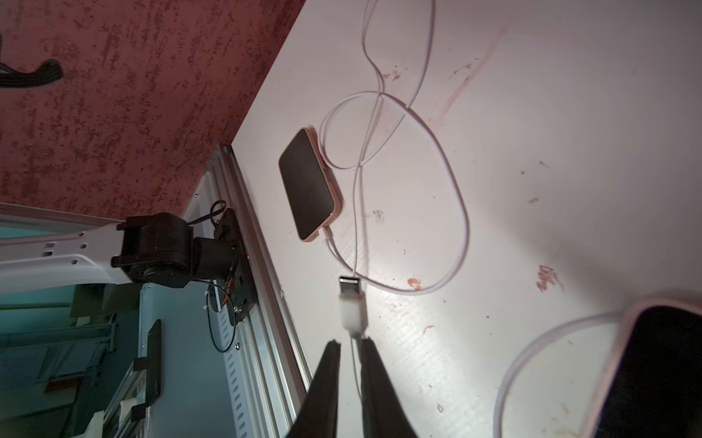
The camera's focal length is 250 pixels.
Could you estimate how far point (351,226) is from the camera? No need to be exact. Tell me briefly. The z-distance from the camera to point (351,226) is 28 centimeters.
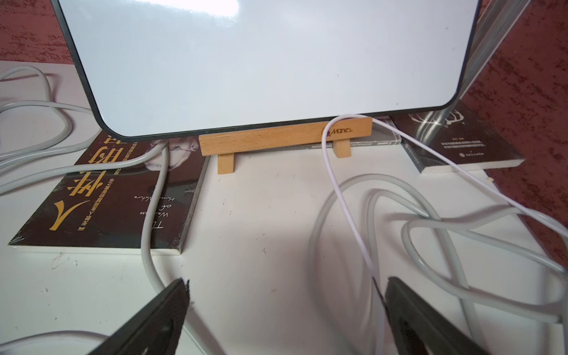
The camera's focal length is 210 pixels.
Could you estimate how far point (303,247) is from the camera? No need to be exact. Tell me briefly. The z-distance from the camera to point (303,247) is 20 centimeters.
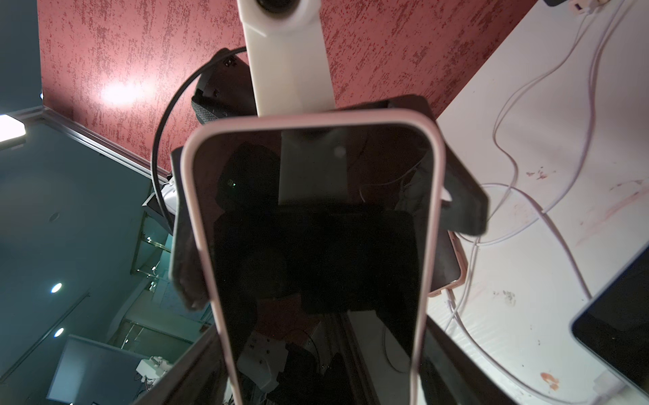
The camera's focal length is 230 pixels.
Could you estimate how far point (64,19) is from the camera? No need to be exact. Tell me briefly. The z-distance from the camera to point (64,19) is 55 centimeters.
